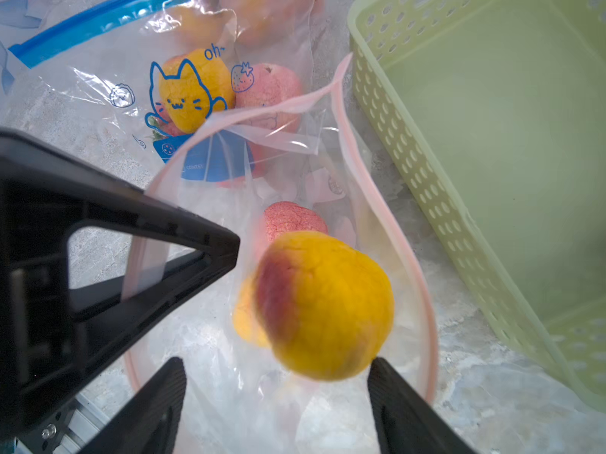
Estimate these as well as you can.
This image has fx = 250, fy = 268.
How far is the surface at (295, 413) from where the picture was taken, in m? 0.252 m
For this image, determine the depth of the surface at (376, 342). Use m. 0.107 m
please estimate depth for the surface at (401, 191)
Use m. 0.270 m
How far does the camera sit from the surface at (208, 323), in m? 0.272 m
Give the depth of the surface at (232, 340) relative to the camera. Use m. 0.266 m
